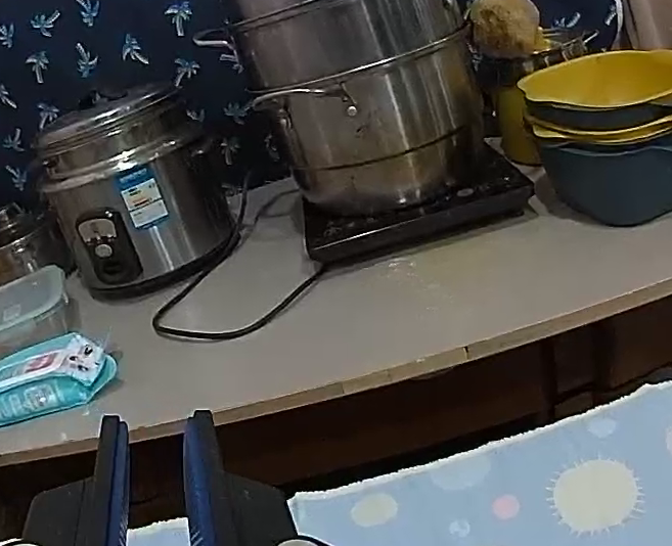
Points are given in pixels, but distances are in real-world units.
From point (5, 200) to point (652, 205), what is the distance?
43.10 inches

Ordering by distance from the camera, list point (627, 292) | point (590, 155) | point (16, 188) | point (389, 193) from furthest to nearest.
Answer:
point (16, 188), point (389, 193), point (590, 155), point (627, 292)

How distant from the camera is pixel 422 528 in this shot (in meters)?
0.408

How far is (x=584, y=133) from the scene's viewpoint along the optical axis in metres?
0.610

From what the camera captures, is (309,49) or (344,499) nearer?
(344,499)

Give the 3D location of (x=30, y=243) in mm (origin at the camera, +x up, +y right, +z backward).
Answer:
(51, -506, -971)

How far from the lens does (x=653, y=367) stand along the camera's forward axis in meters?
0.722

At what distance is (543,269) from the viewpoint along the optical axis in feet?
2.077

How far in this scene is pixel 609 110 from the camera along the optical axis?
0.581 metres

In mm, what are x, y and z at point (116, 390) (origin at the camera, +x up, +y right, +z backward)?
(-125, -229, -635)

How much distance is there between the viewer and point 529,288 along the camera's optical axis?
0.610 meters

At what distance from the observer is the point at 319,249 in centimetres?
74.7

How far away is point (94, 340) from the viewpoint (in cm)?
75.9

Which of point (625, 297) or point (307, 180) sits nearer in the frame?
point (625, 297)

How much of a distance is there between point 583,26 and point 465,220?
0.433m

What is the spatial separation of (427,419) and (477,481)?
10.43 inches

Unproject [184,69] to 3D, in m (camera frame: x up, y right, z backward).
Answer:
(0.343, -0.241, -1.003)

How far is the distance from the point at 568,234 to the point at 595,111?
146mm

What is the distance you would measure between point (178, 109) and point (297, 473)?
51.4cm

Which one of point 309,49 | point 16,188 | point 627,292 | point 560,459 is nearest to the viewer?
point 560,459

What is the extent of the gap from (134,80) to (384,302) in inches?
24.61

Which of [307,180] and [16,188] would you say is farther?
[16,188]

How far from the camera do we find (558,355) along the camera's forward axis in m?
0.718
